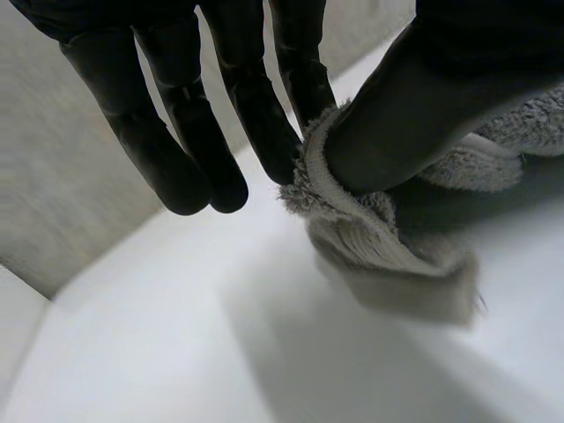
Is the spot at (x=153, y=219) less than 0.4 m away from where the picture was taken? No.
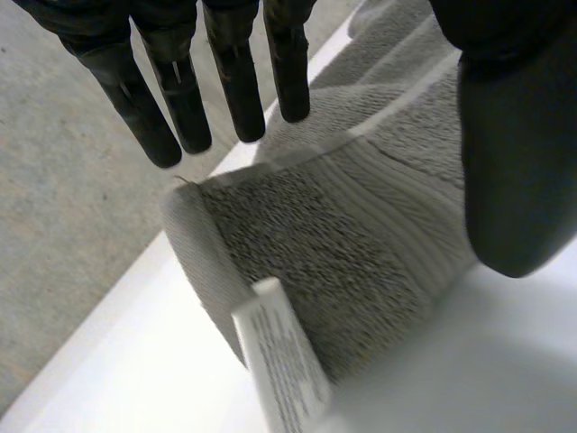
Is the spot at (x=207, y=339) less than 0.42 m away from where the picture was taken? Yes.
